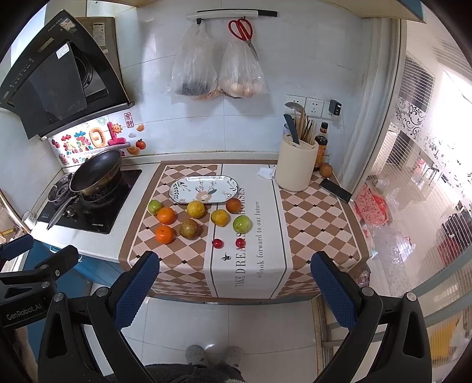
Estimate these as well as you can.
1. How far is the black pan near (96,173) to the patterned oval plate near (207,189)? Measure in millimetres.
~611 mm
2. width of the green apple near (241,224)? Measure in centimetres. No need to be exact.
~6 cm
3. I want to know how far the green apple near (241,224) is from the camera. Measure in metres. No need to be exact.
~0.58 m
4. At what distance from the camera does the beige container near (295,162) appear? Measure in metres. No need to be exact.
~0.64 m
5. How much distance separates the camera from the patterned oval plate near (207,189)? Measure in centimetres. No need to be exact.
~74 cm
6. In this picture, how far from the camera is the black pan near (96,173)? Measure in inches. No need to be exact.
~29 in
